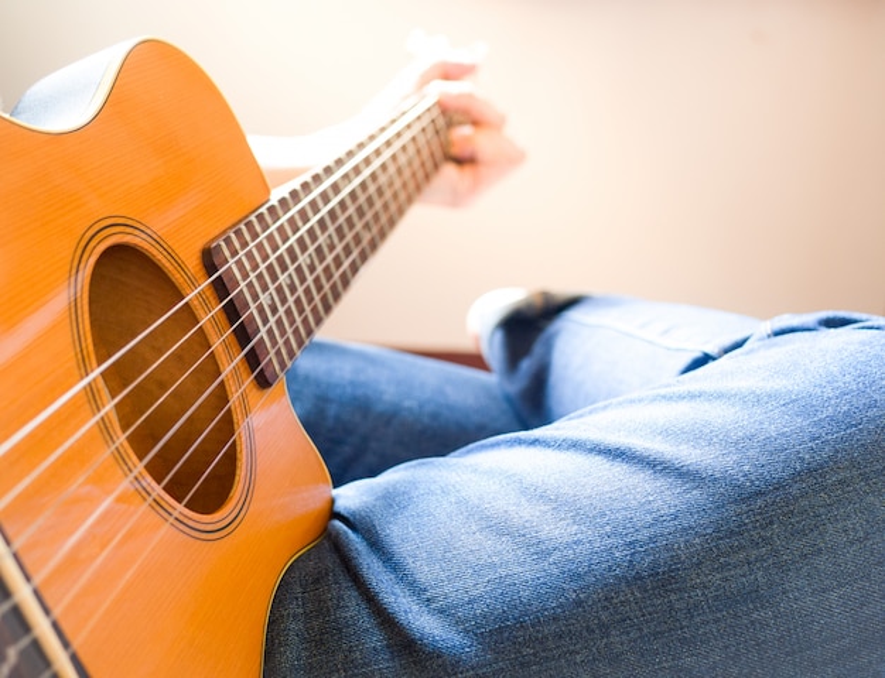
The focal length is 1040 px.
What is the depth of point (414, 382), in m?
0.521
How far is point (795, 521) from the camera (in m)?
0.333
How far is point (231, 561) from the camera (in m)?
0.333
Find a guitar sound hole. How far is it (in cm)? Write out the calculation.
Position in the image: (163, 380)
Endpoints: (112, 247), (211, 513)
Apparent span = √((211 - 112)² + (513 - 247)²) = 284 px
Actual span ≈ 9.8 cm
Depth = focal length × actual span / apparent span = 1040 × 9.8 / 284 = 35.9 cm
